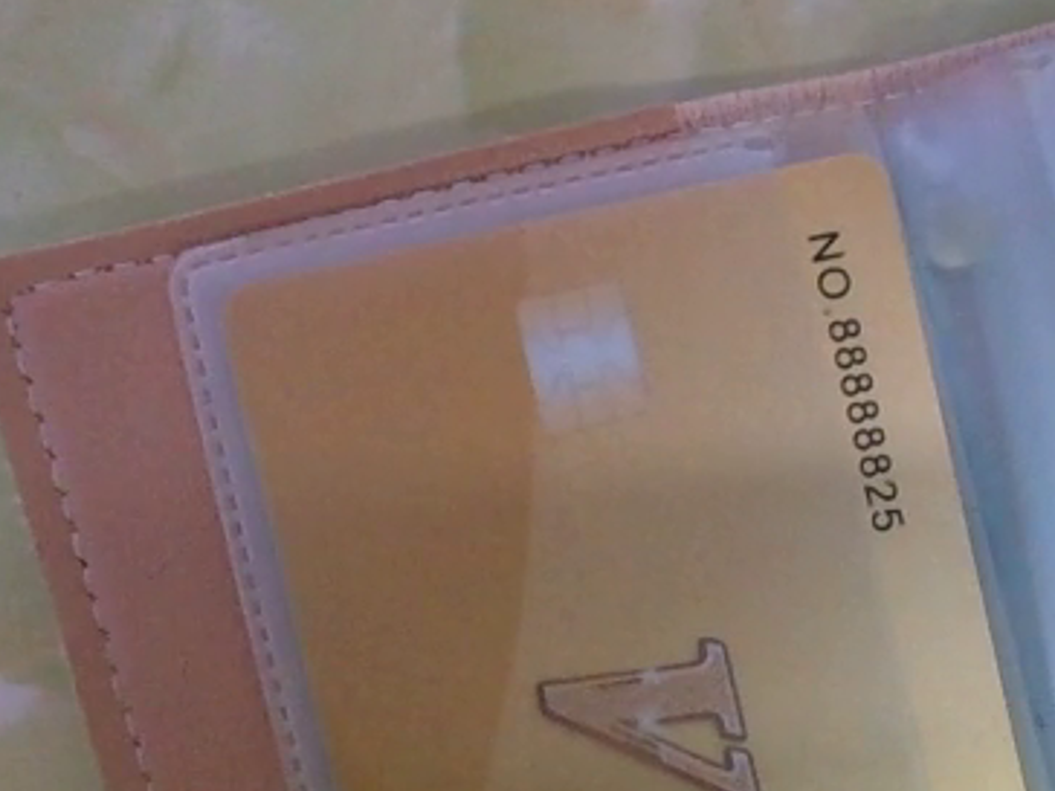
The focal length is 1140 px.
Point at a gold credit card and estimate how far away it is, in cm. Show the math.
Location: (610, 488)
Edges: (334, 789), (991, 643)
Size in the image = √((991 - 334)² + (789 - 643)²) = 673 px
Physical size ≈ 5.5 cm
Distance = focal length · physical size / size in the image = 1140 · 5.5 / 673 = 9.3 cm
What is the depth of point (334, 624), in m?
0.09
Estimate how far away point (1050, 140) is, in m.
0.10
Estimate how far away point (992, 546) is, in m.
0.10
